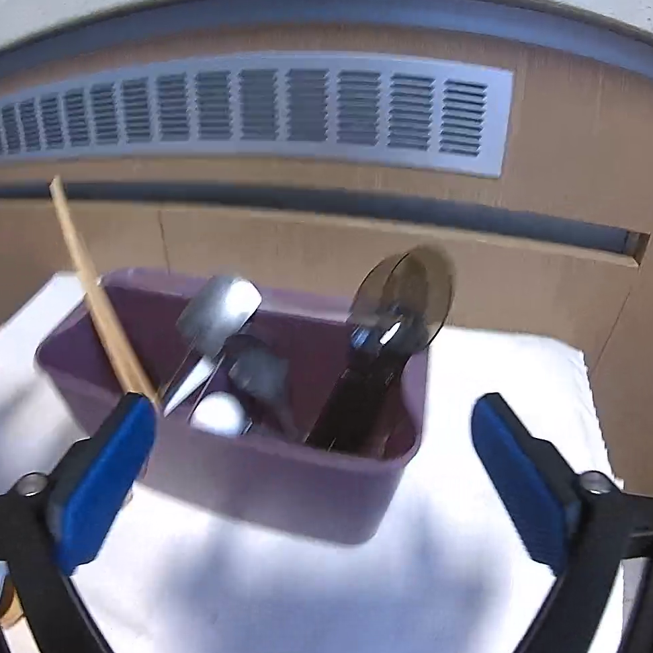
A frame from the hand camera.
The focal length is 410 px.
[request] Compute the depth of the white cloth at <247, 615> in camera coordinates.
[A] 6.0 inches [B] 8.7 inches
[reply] A
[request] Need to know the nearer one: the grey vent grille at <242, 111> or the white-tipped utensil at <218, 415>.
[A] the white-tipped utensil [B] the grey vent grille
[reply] A
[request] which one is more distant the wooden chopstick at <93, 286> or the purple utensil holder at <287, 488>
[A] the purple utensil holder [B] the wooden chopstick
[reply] B
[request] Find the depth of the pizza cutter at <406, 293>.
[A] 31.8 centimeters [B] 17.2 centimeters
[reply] B
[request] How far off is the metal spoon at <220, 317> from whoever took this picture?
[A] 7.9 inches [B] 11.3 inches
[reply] A
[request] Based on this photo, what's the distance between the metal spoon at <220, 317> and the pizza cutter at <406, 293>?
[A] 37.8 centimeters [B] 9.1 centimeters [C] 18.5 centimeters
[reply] B
